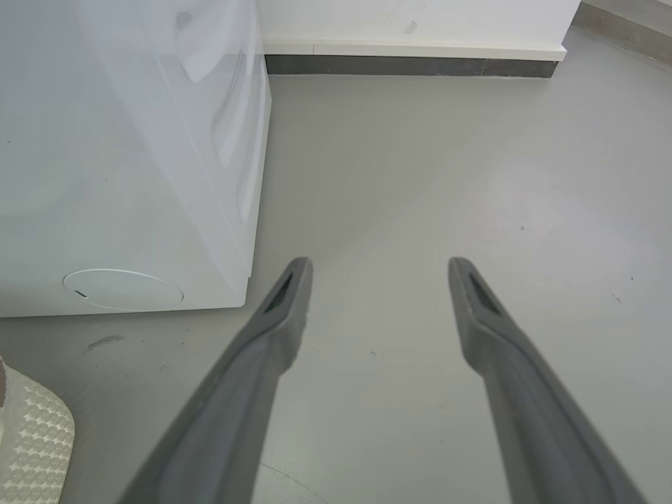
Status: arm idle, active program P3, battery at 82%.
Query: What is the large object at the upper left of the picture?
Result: A white washing machine
Query: Depth-wise, the spot at (296, 187) or the spot at (113, 148): which comes first?
Result: spot at (113, 148)
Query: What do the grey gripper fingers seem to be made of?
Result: Plastic or rubber
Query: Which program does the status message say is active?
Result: P3
Query: What is the true 3D distance from the washing machine @ (67, 139) to the spot at (425, 325)? Answer in m.
Result: 0.410
Query: What's the depth of the washing machine @ (67, 139) in this frame? Answer in m.
Result: 0.227
Query: the depth at the spot at (456, 212)? Answer in m.
Result: 0.572
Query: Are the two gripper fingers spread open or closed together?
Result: Spread open
